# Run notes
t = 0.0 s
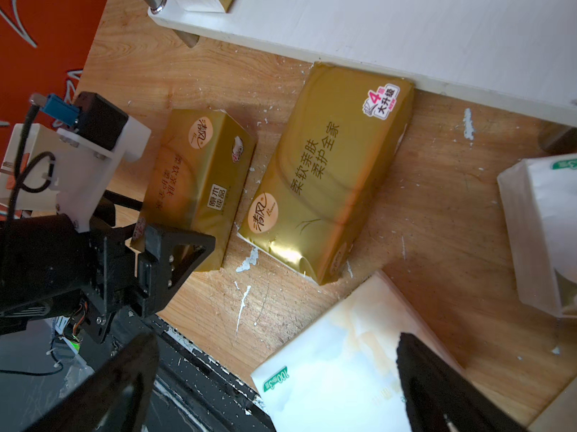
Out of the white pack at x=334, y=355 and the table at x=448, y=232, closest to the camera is the white pack.
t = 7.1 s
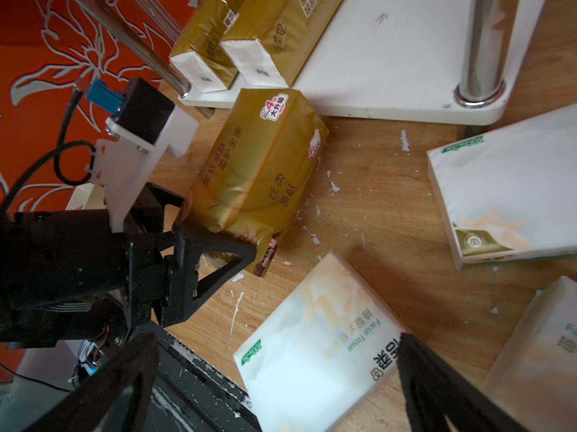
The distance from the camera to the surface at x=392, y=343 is 17 cm.
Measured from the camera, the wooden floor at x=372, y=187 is 28 cm away.
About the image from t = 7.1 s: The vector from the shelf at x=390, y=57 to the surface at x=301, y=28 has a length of 11 cm.
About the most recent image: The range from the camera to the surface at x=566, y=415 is 13 cm.
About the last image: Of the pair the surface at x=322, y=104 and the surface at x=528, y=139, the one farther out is the surface at x=322, y=104.
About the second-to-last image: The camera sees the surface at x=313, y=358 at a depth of 18 cm.
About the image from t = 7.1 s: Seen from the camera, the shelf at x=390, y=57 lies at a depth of 24 cm.
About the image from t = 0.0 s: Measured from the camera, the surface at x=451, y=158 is 22 cm away.
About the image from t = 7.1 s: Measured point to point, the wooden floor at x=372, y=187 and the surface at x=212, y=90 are 30 cm apart.
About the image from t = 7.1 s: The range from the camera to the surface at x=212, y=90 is 40 cm.
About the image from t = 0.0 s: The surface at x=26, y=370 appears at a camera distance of 42 cm.
